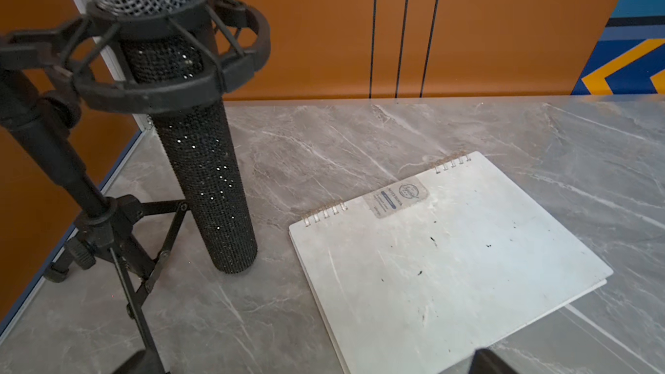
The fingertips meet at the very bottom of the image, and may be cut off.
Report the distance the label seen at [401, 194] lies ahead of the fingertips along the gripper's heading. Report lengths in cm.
About 21.9cm, forward only.

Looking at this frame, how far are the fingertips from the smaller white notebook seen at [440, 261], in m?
approx 0.197m

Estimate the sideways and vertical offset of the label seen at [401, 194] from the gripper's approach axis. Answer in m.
Move 0.085m to the right and 0.066m down.

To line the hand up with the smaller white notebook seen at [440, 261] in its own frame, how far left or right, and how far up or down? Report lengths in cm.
Shift 10.1cm to the right and 8.5cm down.

